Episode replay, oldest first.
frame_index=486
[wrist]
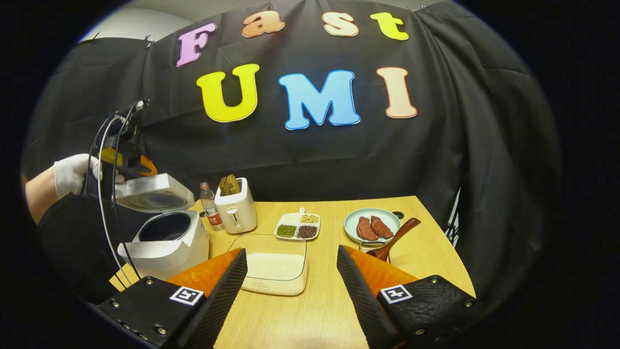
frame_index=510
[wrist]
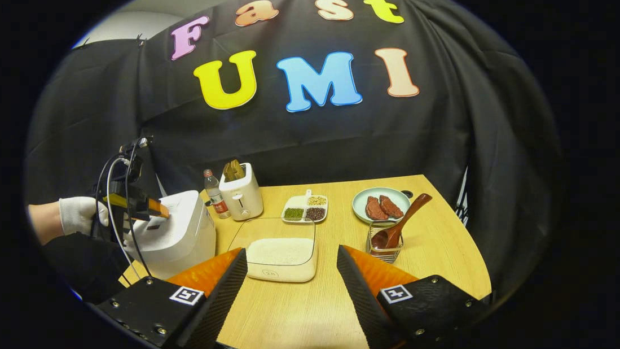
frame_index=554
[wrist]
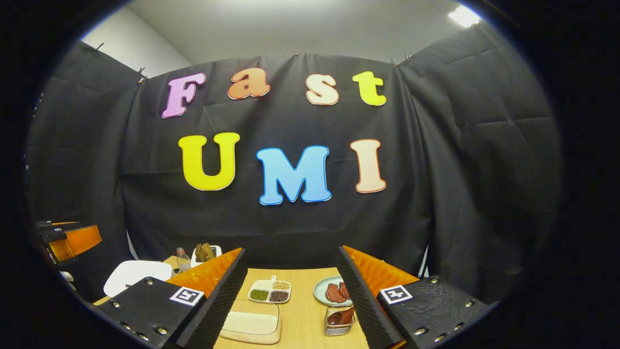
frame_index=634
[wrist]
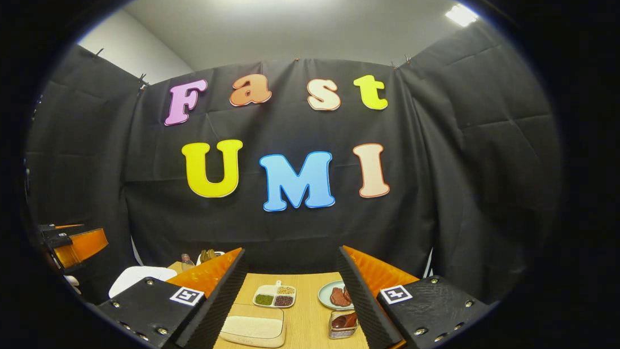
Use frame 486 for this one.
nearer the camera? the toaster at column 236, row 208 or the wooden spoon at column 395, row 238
wooden spoon

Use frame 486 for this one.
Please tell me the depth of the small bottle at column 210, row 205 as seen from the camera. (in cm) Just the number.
58.2

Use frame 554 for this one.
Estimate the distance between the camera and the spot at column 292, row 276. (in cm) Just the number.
67.9

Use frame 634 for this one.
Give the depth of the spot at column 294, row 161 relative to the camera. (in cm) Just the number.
88.5

